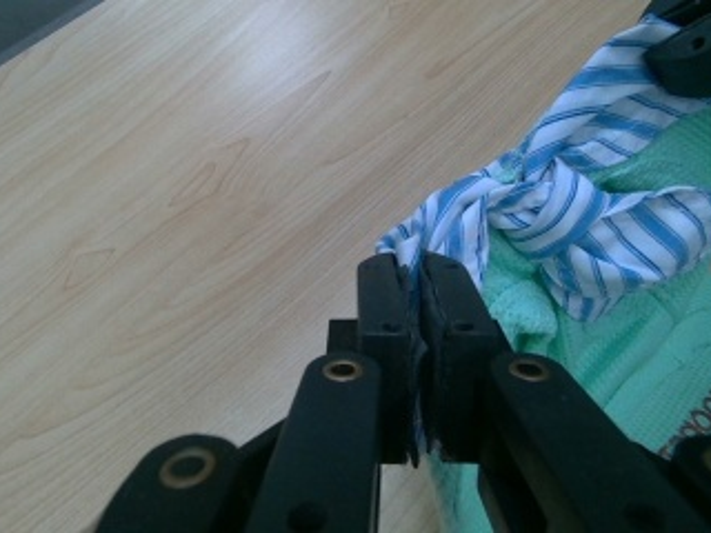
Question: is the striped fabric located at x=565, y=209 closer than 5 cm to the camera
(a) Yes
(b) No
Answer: b

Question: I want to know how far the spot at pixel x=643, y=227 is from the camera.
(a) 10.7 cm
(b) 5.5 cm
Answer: a

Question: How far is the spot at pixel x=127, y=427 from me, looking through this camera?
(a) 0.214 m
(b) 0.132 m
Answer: a

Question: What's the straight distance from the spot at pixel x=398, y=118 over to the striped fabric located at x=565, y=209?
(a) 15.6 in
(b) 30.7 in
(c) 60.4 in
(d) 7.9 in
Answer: d

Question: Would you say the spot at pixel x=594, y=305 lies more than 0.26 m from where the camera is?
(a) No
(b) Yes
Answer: a

